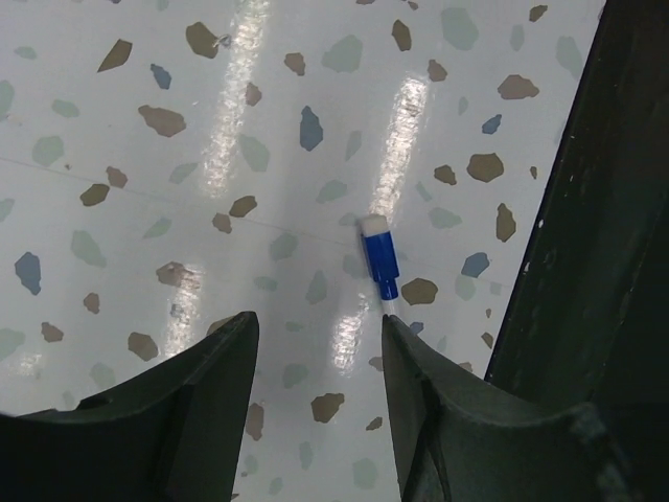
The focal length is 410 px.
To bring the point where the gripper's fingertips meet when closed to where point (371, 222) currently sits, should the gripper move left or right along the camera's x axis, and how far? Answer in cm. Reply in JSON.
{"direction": "right", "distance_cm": 2.2}

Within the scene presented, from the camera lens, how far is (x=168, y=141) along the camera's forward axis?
0.185 meters

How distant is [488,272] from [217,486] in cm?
16.4

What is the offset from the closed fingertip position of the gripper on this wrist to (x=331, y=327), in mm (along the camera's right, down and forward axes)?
(3, 13, 60)

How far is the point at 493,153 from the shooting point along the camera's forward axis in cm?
20.3

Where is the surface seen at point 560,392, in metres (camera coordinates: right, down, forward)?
(0.122, 0.077, 0.225)

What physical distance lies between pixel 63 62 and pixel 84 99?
0.017 meters

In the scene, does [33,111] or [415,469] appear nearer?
[415,469]

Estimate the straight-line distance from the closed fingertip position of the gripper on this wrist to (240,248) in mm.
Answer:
69

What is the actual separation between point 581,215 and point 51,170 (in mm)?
258

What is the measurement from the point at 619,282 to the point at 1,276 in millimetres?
309

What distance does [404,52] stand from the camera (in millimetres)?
191

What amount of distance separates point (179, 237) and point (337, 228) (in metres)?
0.075

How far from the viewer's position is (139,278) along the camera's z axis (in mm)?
194

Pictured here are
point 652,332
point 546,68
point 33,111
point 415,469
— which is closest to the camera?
point 415,469

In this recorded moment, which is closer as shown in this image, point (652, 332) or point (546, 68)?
point (546, 68)

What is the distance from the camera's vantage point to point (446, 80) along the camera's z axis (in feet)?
0.639

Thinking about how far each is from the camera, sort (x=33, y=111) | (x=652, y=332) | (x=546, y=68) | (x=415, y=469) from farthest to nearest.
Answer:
(x=652, y=332) > (x=546, y=68) > (x=33, y=111) > (x=415, y=469)

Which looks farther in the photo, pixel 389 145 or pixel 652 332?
pixel 652 332

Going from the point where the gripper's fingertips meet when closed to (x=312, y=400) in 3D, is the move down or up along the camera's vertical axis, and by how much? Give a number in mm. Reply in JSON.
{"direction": "down", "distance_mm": 52}

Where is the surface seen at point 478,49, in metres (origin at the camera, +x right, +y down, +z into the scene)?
(0.066, -0.098, 0.194)

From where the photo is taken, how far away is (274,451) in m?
0.216

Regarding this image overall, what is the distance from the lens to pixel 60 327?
0.193 m

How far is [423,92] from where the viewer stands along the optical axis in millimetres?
195

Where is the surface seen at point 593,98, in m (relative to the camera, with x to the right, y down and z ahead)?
(0.126, -0.078, 0.202)

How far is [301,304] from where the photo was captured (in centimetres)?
20.4

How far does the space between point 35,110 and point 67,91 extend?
0.016 meters
